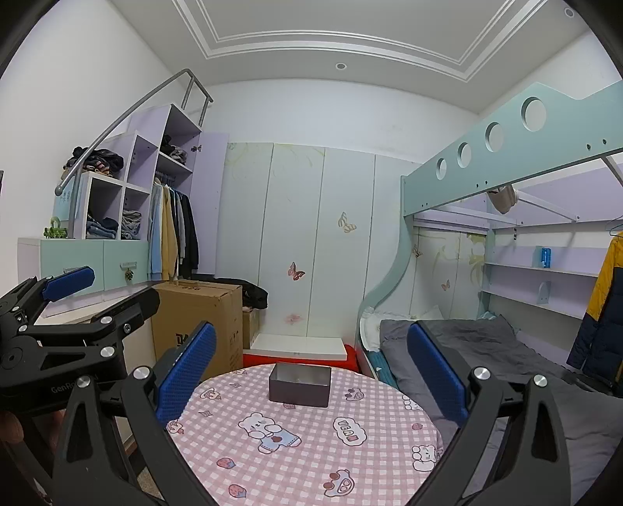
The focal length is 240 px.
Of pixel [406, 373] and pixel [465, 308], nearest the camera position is pixel [406, 373].
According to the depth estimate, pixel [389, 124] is 1.8 metres from the camera.
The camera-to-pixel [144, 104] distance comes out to 1.2 metres.
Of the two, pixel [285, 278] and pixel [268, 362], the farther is pixel [285, 278].
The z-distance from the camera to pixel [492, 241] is 1.7 metres.
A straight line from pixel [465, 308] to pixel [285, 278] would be 1.6 metres long.
